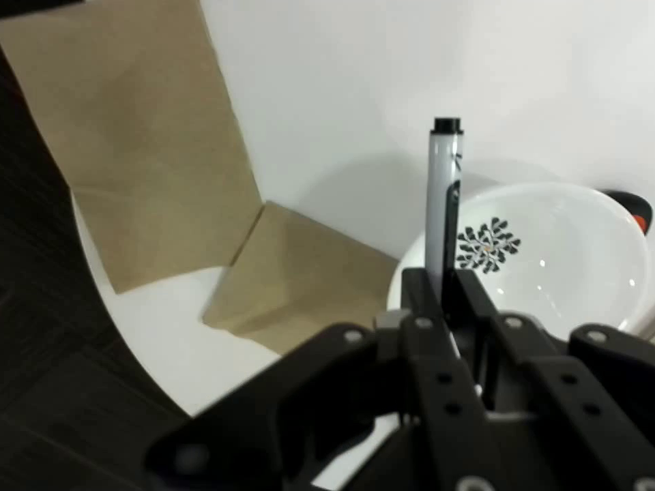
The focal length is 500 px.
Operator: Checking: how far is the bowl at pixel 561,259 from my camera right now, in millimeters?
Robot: 307
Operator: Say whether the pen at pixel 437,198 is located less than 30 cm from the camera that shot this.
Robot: yes
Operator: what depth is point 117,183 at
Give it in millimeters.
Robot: 285
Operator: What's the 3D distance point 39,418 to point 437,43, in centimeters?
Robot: 140.7
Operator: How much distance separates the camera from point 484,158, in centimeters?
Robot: 30.4
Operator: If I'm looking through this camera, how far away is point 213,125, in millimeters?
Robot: 279
